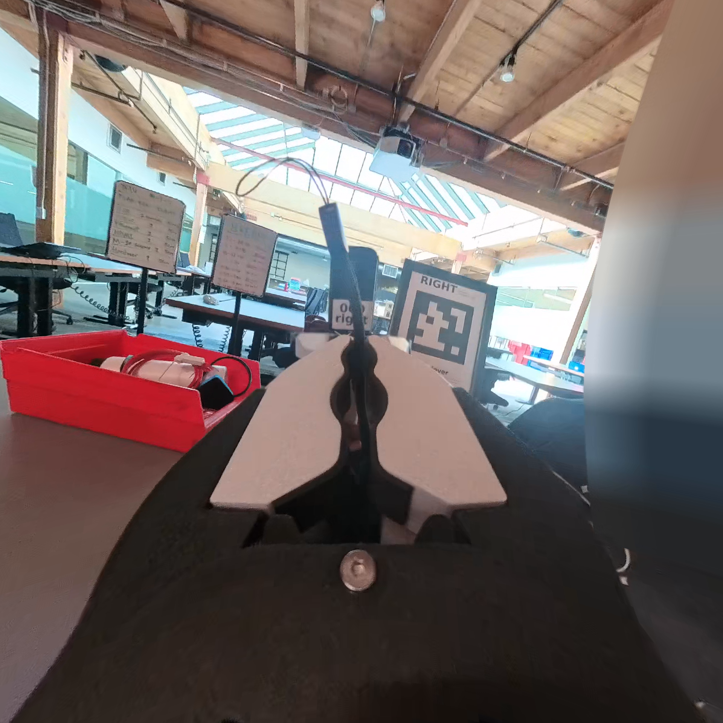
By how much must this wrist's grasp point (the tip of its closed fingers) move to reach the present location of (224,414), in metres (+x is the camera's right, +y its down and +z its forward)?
(-0.211, 0.091, 0.325)

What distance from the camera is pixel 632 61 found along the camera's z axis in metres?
2.294

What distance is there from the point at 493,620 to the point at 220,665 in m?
0.038

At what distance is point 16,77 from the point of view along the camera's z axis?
4.023 m

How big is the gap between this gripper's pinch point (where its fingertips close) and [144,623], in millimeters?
115

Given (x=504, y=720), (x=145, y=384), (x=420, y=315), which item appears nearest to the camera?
(x=504, y=720)

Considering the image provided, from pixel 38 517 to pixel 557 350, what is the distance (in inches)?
230.81

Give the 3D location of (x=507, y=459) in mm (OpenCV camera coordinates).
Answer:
(35, 23, 72)

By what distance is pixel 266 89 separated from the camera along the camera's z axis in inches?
137.48

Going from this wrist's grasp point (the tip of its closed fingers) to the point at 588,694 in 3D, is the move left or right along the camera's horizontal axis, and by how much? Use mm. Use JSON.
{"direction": "right", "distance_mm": 29}

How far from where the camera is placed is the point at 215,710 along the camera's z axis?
0.037m

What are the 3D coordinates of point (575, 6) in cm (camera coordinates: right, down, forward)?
(159.4, -264.6, 225.9)

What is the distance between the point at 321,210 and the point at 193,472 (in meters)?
0.095

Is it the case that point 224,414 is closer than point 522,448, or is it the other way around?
point 522,448

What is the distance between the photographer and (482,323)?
2.447 feet

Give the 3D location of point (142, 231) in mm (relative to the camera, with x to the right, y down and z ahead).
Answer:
(-941, -557, 1303)

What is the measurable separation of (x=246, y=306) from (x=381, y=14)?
258.6 centimetres

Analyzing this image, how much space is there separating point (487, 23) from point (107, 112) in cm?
584.2

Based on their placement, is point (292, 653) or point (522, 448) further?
point (522, 448)

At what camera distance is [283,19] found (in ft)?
9.886

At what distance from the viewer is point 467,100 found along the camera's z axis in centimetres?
344.4

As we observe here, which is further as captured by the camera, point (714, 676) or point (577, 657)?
point (714, 676)

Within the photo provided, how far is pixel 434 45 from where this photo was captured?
2.756 m

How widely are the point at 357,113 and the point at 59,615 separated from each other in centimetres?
480.8

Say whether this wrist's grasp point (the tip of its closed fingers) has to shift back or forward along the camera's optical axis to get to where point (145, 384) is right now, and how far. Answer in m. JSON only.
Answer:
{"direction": "forward", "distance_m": 0.256}

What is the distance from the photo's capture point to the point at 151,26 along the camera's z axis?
3296 millimetres

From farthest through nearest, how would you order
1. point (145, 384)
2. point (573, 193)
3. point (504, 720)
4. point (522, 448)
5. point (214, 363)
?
point (573, 193) > point (214, 363) > point (145, 384) > point (522, 448) > point (504, 720)
